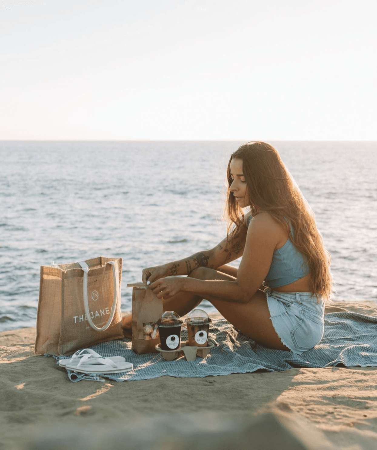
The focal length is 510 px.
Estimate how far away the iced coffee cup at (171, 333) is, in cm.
337.7
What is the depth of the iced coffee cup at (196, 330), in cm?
340.0
